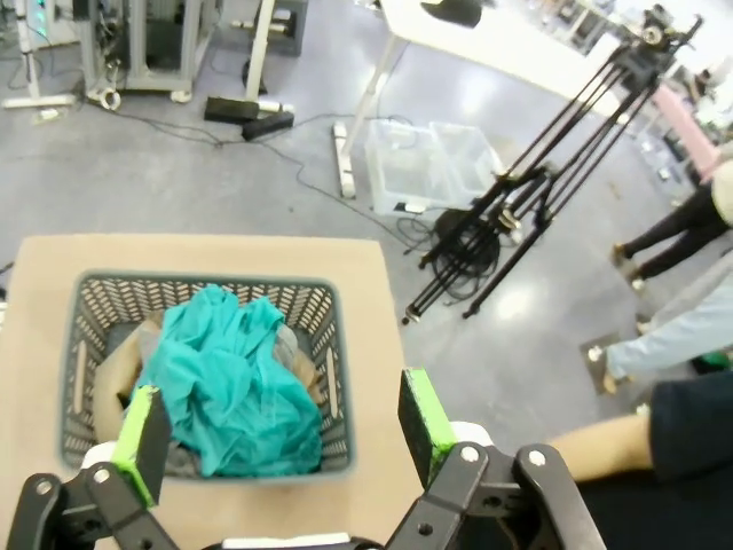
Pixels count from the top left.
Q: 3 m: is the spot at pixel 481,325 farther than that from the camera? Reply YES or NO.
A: NO
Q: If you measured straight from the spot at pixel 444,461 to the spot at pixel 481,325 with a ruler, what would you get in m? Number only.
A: 1.73
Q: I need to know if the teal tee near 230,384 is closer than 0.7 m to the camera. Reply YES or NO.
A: YES
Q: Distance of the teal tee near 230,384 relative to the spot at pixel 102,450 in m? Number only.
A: 0.22
